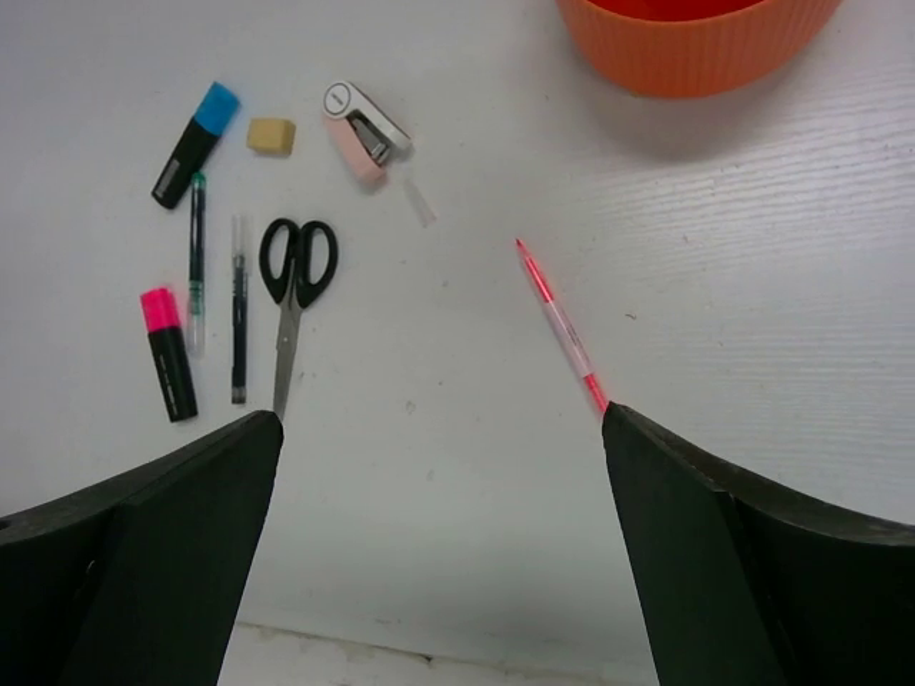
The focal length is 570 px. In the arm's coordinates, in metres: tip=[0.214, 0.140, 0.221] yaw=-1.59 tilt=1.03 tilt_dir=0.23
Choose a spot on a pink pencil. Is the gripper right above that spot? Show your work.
Pink pencil: at (564, 329)
Going straight down, the gripper lands at: (583, 410)
Offset right in the image ≈ -0.009 m
Offset up in the image ≈ 0.048 m
Image right, in the arm's axes = (cos(yaw), sin(yaw)) = (cos(-1.59), sin(-1.59)) = (-0.019, -1.000)
Image up, in the arm's axes = (-sin(yaw), cos(yaw)) = (1.000, -0.019)
Move = offset right × image right + offset up × image up = -0.009 × (-0.019, -1.000) + 0.048 × (1.000, -0.019) = (0.048, 0.008) m
New position = tip + move = (0.214, 0.140) + (0.048, 0.008) = (0.262, 0.148) m
Distance to move = √(0.048² + 0.008²) = 0.049 m
Lined up (within 0.02 m)? 0.049 ≥ 0.02, so no
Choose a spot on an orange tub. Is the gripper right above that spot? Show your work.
Orange tub: at (668, 49)
Going straight down, the gripper lands at: (583, 410)
Offset right in the image ≈ 0.060 m
Offset up in the image ≈ 0.157 m
Image right, in the arm's axes = (cos(yaw), sin(yaw)) = (cos(-1.59), sin(-1.59)) = (-0.019, -1.000)
Image up, in the arm's axes = (-sin(yaw), cos(yaw)) = (1.000, -0.019)
Move = offset right × image right + offset up × image up = 0.060 × (-0.019, -1.000) + 0.157 × (1.000, -0.019) = (0.156, -0.063) m
New position = tip + move = (0.214, 0.140) + (0.156, -0.063) = (0.370, 0.077) m
Distance to move = √(0.156² + (-0.063)²) = 0.168 m
Lined up (within 0.02 m)? 0.168 ≥ 0.02, so no
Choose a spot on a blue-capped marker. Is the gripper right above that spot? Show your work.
Blue-capped marker: at (205, 129)
Going straight down, the gripper lands at: (583, 410)
Offset right in the image ≈ -0.271 m
Offset up in the image ≈ 0.216 m
Image right, in the arm's axes = (cos(yaw), sin(yaw)) = (cos(-1.59), sin(-1.59)) = (-0.019, -1.000)
Image up, in the arm's axes = (-sin(yaw), cos(yaw)) = (1.000, -0.019)
Move = offset right × image right + offset up × image up = -0.271 × (-0.019, -1.000) + 0.216 × (1.000, -0.019) = (0.221, 0.267) m
New position = tip + move = (0.214, 0.140) + (0.221, 0.267) = (0.435, 0.407) m
Distance to move = √(0.221² + 0.267²) = 0.347 m
Lined up (within 0.02 m)? 0.347 ≥ 0.02, so no
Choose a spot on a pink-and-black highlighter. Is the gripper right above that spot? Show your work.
Pink-and-black highlighter: at (160, 307)
Going straight down, the gripper lands at: (583, 410)
Offset right in the image ≈ -0.320 m
Offset up in the image ≈ 0.083 m
Image right, in the arm's axes = (cos(yaw), sin(yaw)) = (cos(-1.59), sin(-1.59)) = (-0.019, -1.000)
Image up, in the arm's axes = (-sin(yaw), cos(yaw)) = (1.000, -0.019)
Move = offset right × image right + offset up × image up = -0.320 × (-0.019, -1.000) + 0.083 × (1.000, -0.019) = (0.089, 0.318) m
New position = tip + move = (0.214, 0.140) + (0.089, 0.318) = (0.303, 0.458) m
Distance to move = √(0.089² + 0.318²) = 0.330 m
Lined up (within 0.02 m)? 0.330 ≥ 0.02, so no
